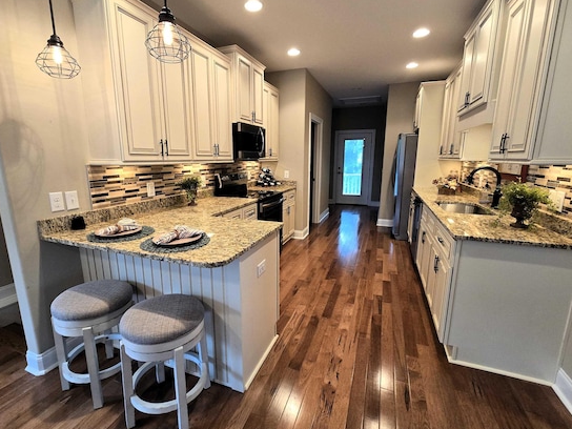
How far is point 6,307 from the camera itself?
99.0 inches

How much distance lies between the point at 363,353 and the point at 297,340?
0.51m

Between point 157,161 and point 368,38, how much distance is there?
2836 millimetres

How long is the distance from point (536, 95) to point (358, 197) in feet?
22.1

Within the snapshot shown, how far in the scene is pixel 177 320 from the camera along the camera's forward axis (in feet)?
4.40

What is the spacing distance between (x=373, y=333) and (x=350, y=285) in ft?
2.84

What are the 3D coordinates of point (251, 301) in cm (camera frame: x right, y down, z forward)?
(-22, 54, 169)

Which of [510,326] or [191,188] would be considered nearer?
[510,326]

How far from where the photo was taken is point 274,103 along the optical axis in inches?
175

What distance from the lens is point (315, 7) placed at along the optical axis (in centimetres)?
254

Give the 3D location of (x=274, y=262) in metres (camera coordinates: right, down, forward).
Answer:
(-0.09, 0.35, 2.01)

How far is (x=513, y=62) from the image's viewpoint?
1.90 m

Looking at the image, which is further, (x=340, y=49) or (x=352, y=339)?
(x=340, y=49)

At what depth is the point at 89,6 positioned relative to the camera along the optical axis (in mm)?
1712

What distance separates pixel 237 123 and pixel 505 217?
2.84m

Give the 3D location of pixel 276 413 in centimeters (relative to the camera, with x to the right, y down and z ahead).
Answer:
(-6, 114, 157)

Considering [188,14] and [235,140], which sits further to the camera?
[235,140]

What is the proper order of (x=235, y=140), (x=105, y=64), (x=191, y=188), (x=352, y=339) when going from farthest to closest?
(x=235, y=140), (x=191, y=188), (x=352, y=339), (x=105, y=64)

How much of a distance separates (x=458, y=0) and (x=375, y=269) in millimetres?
2901

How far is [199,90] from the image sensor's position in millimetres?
2622

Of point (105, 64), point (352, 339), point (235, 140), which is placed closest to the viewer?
point (105, 64)

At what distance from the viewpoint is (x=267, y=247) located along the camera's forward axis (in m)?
1.88

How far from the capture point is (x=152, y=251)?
1.42m
